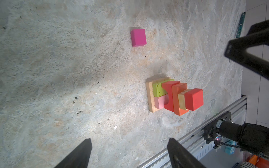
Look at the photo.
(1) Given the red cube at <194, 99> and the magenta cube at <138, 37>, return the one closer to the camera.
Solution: The red cube.
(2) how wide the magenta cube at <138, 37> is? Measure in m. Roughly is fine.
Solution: Approx. 0.03 metres.
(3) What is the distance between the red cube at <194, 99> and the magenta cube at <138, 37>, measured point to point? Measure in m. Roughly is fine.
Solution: Approx. 0.16 metres.
